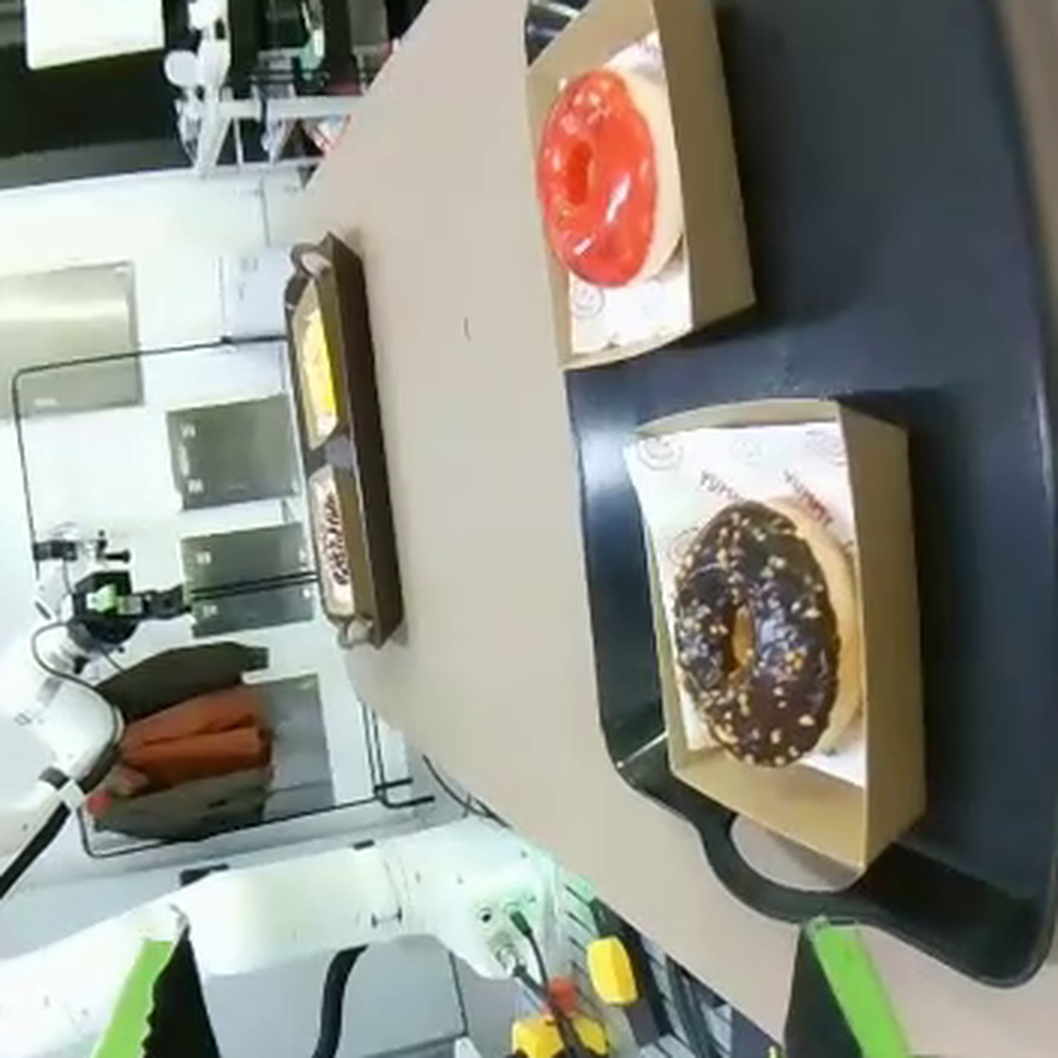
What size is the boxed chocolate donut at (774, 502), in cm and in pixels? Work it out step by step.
Actual span: about 15.0 cm
Edges: (762, 402), (793, 838)
Span in the image = sqrt((793 - 762)^2 + (838 - 402)^2) = 437 px
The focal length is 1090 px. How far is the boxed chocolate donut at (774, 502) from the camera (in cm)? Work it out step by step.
Depth = focal length * actual span / span in the image = 1090 * 15.0 / 437 = 37.4 cm
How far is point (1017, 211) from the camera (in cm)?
25.3
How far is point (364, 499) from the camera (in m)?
0.96
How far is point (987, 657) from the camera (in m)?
0.30
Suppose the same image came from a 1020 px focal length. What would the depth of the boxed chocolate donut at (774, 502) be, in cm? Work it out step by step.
Depth = focal length * actual span / span in the image = 1020 * 15.0 / 437 = 35.0 cm
